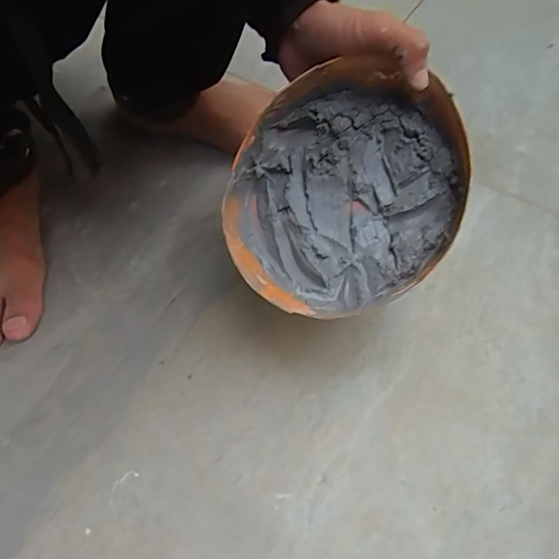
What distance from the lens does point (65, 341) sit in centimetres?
43.6

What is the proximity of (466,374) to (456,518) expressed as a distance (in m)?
0.12

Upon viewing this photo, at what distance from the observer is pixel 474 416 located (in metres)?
0.40

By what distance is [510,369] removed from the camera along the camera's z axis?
425 millimetres

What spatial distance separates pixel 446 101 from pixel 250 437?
0.30 meters

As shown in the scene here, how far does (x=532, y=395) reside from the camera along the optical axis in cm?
41.0

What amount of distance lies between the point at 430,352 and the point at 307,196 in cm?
18.2

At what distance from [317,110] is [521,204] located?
0.28 m

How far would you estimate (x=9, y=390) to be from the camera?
16.35 inches

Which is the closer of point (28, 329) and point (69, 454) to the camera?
point (69, 454)

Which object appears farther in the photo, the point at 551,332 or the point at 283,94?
the point at 551,332

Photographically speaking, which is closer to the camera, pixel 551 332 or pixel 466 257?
pixel 551 332

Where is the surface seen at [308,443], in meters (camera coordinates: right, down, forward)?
(0.024, 0.135, 0.394)

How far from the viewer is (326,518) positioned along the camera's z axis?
1.206 feet

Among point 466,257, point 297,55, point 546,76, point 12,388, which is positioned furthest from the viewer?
point 546,76

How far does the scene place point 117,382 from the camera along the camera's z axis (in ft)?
1.38

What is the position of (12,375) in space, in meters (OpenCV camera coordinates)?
(-0.236, 0.085, 0.422)

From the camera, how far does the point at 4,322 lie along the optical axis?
0.43m

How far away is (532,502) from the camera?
1.225ft

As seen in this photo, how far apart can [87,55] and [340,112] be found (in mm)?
394

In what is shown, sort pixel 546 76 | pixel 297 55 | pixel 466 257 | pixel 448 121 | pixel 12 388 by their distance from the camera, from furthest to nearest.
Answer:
pixel 546 76, pixel 466 257, pixel 12 388, pixel 297 55, pixel 448 121

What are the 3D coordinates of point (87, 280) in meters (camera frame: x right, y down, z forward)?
(-0.187, 0.001, 0.467)
